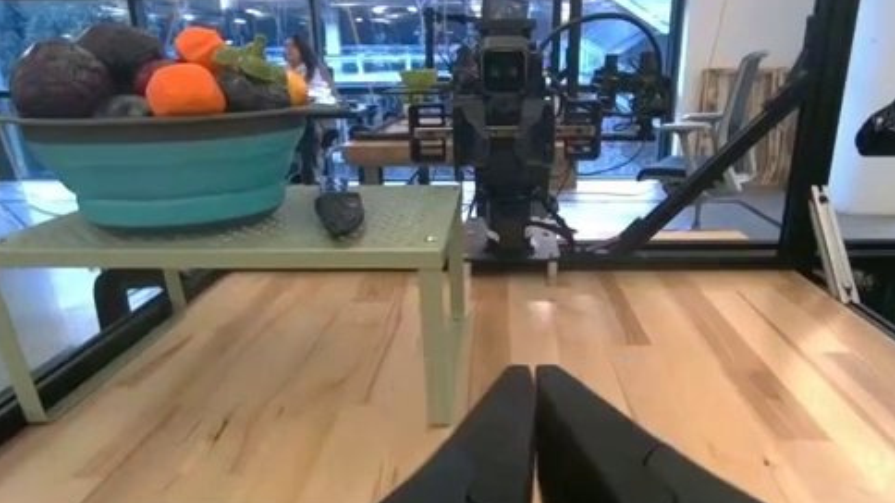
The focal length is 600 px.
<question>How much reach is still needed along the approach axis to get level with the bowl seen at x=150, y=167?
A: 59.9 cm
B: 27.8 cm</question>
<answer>B: 27.8 cm</answer>
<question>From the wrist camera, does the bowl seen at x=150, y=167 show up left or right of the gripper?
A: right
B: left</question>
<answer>B: left</answer>
